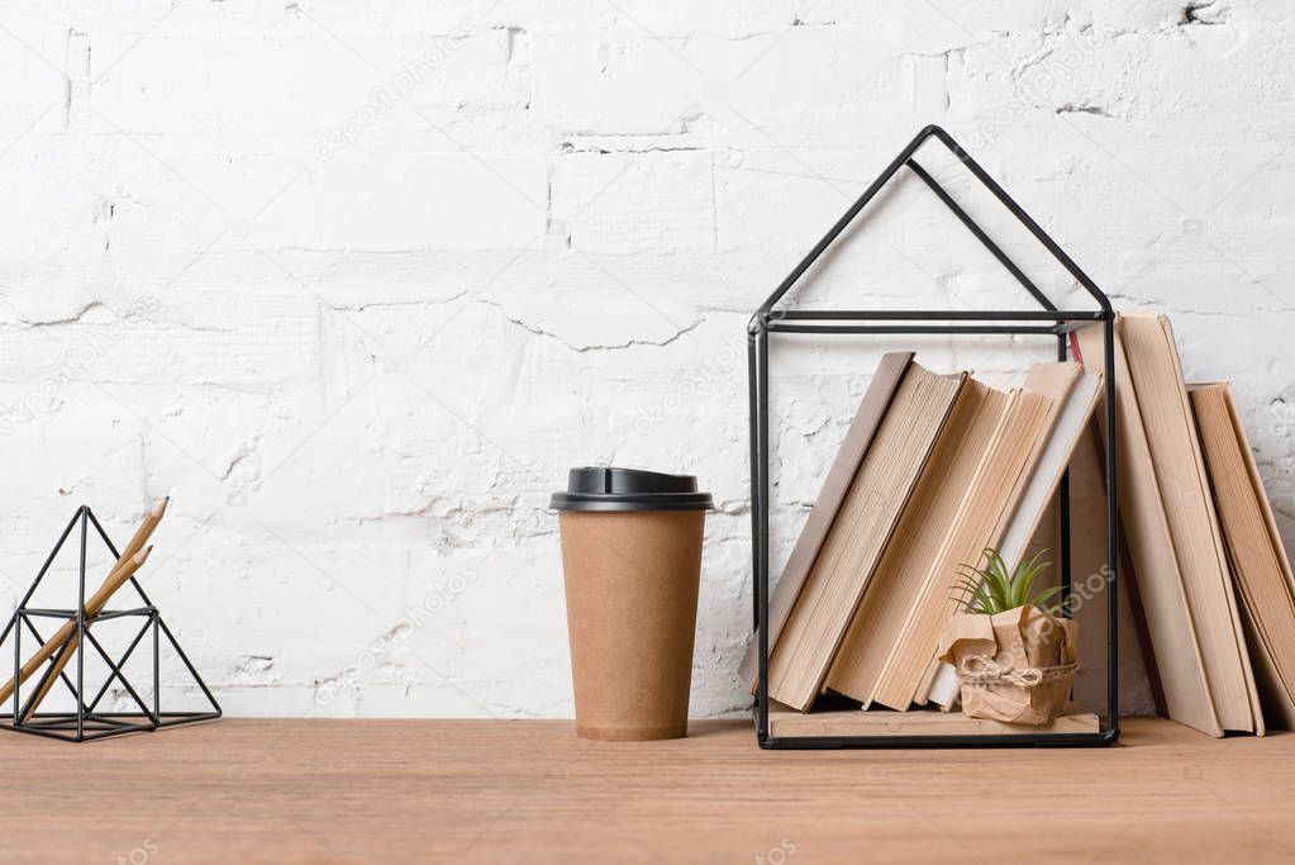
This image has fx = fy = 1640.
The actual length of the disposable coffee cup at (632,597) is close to 14.9 cm.
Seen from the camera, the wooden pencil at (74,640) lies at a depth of 96.2 cm.
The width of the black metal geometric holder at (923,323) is 21.3 cm.
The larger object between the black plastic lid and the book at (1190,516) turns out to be the book.
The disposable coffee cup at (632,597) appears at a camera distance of 90.0 cm.
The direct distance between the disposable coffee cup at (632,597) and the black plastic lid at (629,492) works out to 5.8 cm.
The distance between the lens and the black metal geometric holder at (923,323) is 102.6 cm.
